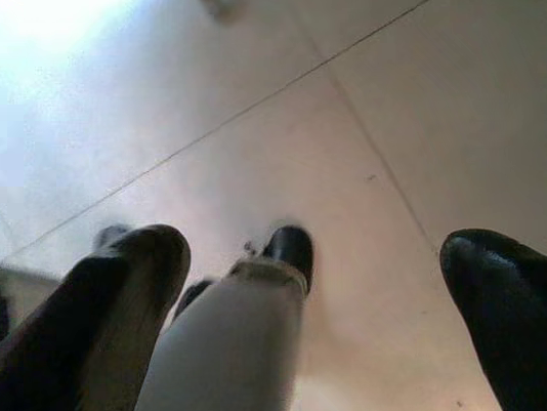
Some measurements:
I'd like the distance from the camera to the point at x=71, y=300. 6.7 centimetres
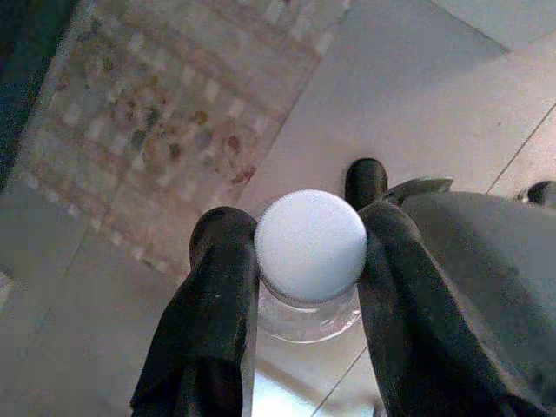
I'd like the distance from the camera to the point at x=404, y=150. 59.4 centimetres
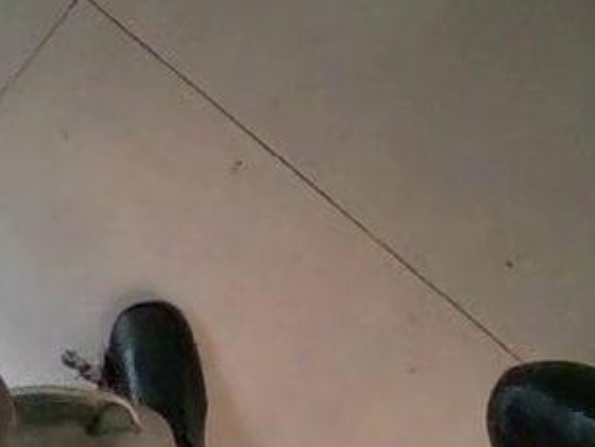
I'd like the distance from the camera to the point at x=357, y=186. 64.1 centimetres
